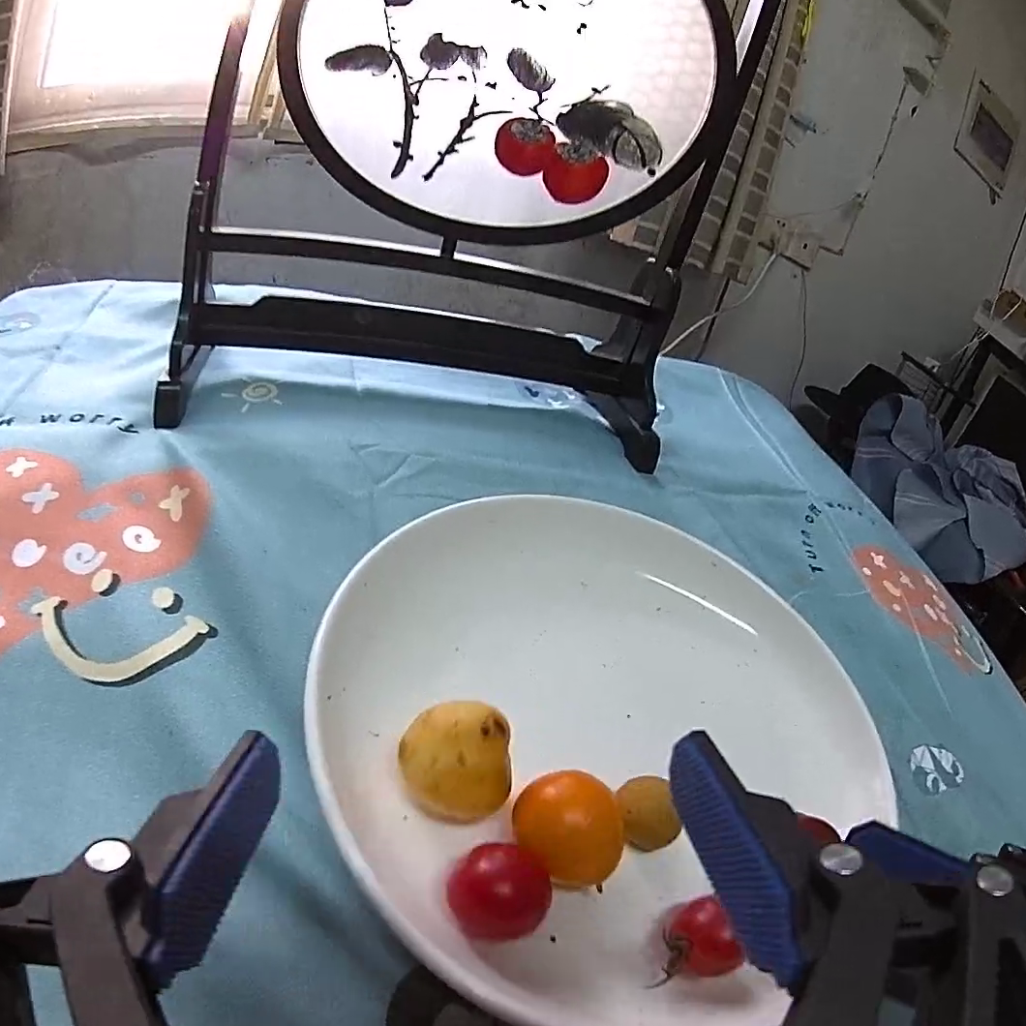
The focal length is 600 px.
Along the viewing direction, how far away is the black framed round screen at 522,100, in mm?
Answer: 297 millimeters.
Which is closer: the yellow fruit at 456,763, the white plate at 599,584?
Answer: The yellow fruit.
Give me the depth of the stemmed red tomato at 703,937. Use mm.
Answer: 153 millimeters.
How wide does the hand have to open to take the yellow fruit at 456,763, in mm?
Answer: 36 millimeters.
